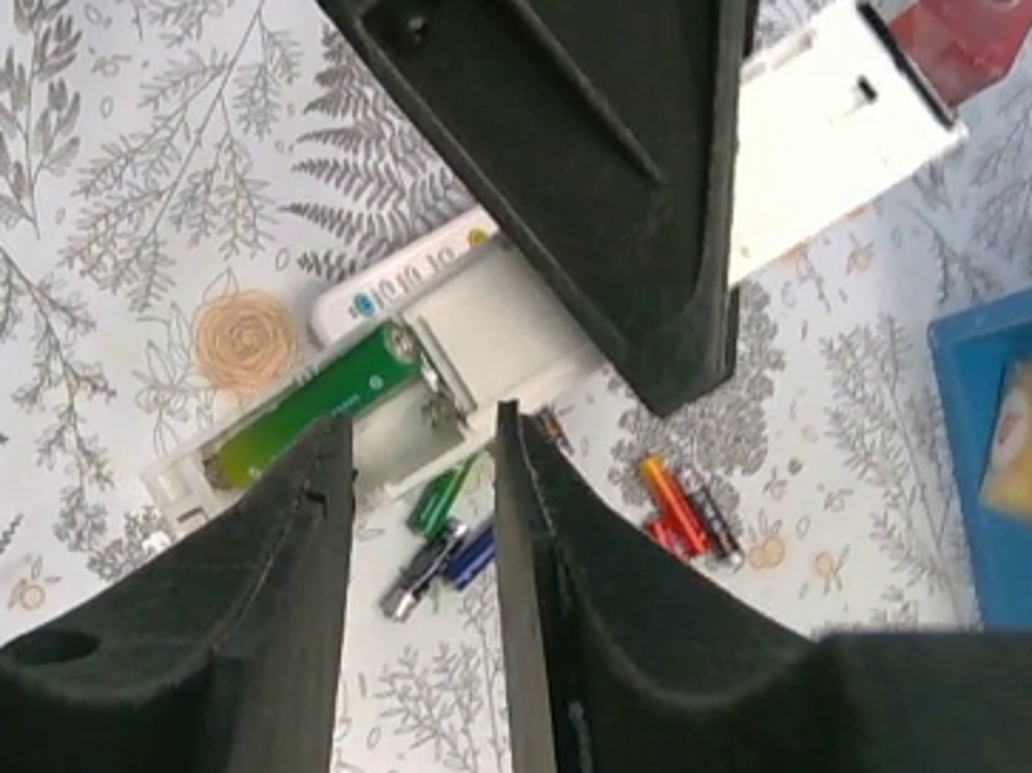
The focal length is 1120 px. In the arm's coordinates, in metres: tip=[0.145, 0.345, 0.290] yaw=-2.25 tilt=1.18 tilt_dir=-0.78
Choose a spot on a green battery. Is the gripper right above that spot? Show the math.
Green battery: at (365, 373)
Where the gripper would land: (359, 482)
Offset right in the picture ≈ 0.000 m
Offset up in the picture ≈ 0.018 m
Picture right, in the arm's axes = (cos(yaw), sin(yaw)) = (cos(-2.25), sin(-2.25)) = (-0.628, -0.778)
Picture up, in the arm's axes = (-sin(yaw), cos(yaw)) = (0.778, -0.628)
Move = offset right × picture right + offset up × picture up = 0.000 × (-0.628, -0.778) + 0.018 × (0.778, -0.628) = (0.014, -0.011) m
New position = tip + move = (0.145, 0.345) + (0.014, -0.011) = (0.159, 0.334) m
Length of the move = √(0.014² + (-0.011)²) = 0.018 m
Lined up (within 0.02 m)? 0.018 < 0.02, so yes
